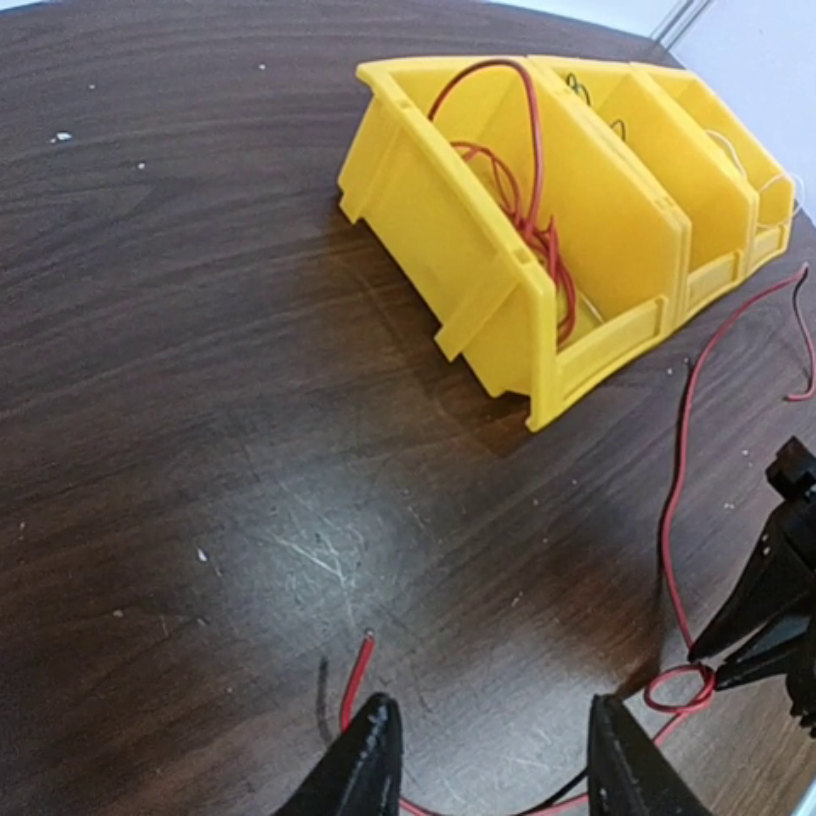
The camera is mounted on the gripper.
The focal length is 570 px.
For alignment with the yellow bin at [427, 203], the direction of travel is left.
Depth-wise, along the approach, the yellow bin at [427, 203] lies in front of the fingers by 19 cm.
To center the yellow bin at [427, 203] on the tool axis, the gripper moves 3 cm to the left and 8 cm up.
